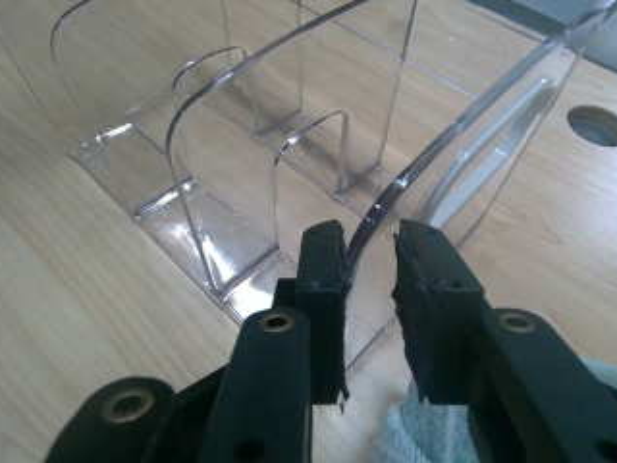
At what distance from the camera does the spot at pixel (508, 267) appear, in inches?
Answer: 9.7 inches
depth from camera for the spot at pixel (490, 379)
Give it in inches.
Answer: 2.5 inches
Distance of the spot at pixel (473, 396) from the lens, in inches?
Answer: 2.8 inches
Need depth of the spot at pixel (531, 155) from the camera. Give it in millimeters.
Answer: 300 millimeters
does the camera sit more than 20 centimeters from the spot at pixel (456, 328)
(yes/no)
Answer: no
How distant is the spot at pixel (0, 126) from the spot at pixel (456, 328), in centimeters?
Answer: 35.5 centimeters
